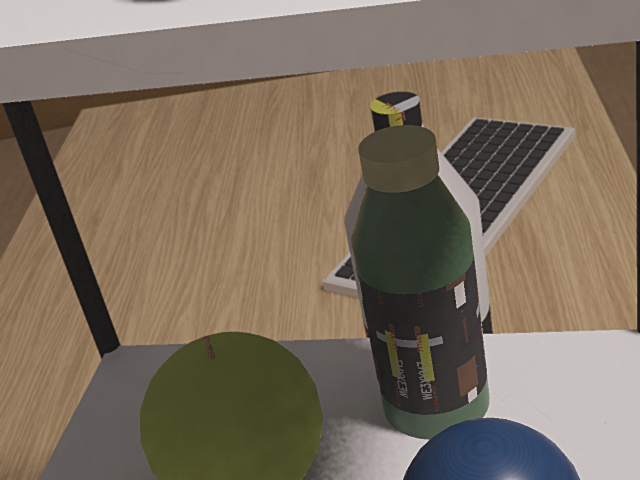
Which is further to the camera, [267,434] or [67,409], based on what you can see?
[67,409]

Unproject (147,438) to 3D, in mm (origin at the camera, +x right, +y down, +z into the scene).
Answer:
(-68, 79, 387)

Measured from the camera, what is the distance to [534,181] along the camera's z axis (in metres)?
1.059

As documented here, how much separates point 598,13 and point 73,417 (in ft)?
1.219

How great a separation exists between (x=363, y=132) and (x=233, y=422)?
2.995 feet

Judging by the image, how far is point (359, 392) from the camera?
0.461 m

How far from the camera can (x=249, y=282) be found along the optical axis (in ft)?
3.335

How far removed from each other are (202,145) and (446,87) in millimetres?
338

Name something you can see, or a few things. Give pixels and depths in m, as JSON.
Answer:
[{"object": "bottle", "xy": [418, 286], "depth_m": 0.382}]

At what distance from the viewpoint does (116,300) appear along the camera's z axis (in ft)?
3.387

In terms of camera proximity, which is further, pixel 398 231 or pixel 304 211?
pixel 304 211

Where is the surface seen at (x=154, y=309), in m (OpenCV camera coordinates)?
(-0.170, 0.072, 1.006)

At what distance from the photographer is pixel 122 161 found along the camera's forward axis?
131.1 cm

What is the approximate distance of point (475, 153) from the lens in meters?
1.125

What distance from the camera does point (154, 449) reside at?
0.384 m

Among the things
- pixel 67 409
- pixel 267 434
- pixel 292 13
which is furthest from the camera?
pixel 67 409

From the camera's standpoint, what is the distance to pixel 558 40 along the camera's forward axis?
18.5 centimetres

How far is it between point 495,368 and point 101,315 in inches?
8.05
